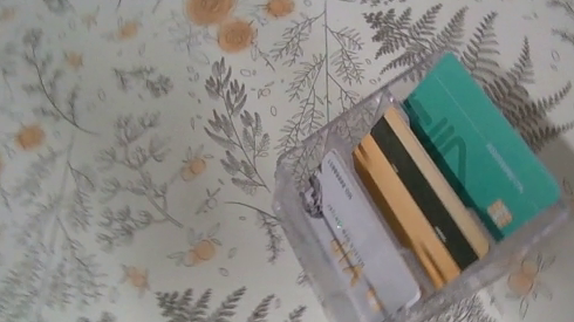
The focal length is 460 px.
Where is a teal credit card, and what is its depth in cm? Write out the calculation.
Location: (490, 166)
Edges: (421, 82), (532, 218)
Size in pixels = sqrt((532 - 421)^2 + (218 - 82)^2) = 176 px
Real size: about 8.7 cm
Distance = focal length * real size / size in pixels = 460 * 8.7 / 176 = 22.7 cm
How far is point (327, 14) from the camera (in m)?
0.325
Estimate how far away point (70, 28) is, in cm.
35.6
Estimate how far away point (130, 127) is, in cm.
31.5
